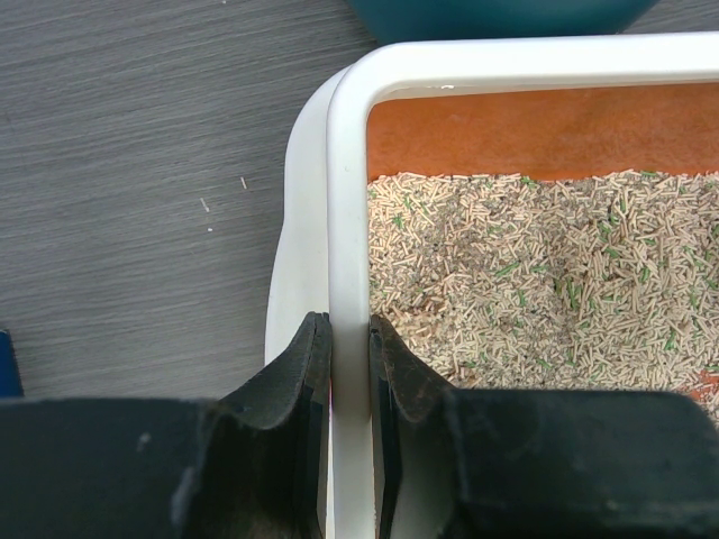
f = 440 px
(1) distance from camera to pixel (675, 349)?
Solution: About 28.5 cm.
(2) Hey, which is nearer the camera, pixel (361, 339) or pixel (242, 66)?
Solution: Pixel (361, 339).
(3) From where this photo was taken, how far away is pixel (47, 264)?
Solution: About 30.4 cm.
(4) If I'm looking through this camera, how far away is pixel (255, 63)?
Solution: About 30.3 cm.
(5) Tell me the distance from the viewpoint to pixel (69, 128).
Solution: About 30.6 cm.
